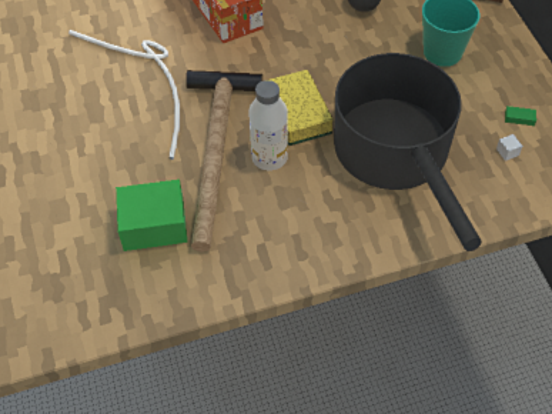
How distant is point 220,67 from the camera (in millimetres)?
1257

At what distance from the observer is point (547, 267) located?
197.9cm

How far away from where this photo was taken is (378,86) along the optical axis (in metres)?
1.19

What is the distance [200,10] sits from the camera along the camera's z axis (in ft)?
4.34

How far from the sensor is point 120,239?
1.05 metres

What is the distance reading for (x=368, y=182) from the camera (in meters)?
1.12

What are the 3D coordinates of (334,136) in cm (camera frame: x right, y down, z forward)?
(8.1, -9.8, 114.8)

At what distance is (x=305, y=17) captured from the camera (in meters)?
1.32

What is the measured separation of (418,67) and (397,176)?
0.547 feet

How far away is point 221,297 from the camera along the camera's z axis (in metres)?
1.04

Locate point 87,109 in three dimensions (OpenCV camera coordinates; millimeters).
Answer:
(-270, -141, 1213)

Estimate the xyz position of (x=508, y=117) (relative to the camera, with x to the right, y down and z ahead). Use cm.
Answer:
(33.8, -12.9, 117.9)

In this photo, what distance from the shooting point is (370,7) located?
1295mm
